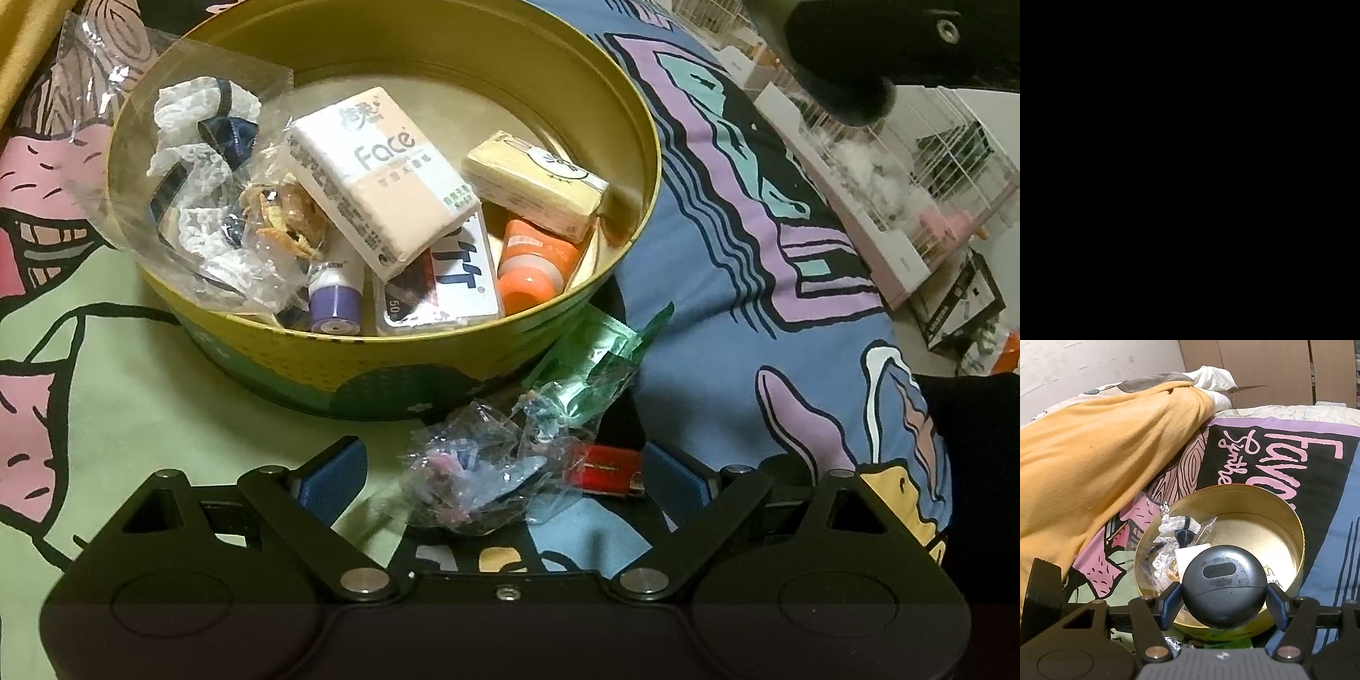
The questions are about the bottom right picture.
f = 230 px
Q1. Width across the dark grey round case at (1225, 585), please. Report lengths in centimetres. Leave out the unit.
A1. 4.9

Q2. Could you work out the distance between the yellow blanket at (1075, 476) and the dark grey round case at (1225, 585) in centimetres? Leave out the unit.
A2. 50.2

Q3. What distance is the tin at (1287, 522) from the camera at in centimetres? Leave out the unit.
A3. 38.2

Q4. Which one is more in the foreground, the yellow blanket at (1075, 476) or the dark grey round case at (1225, 585)?
A4. dark grey round case

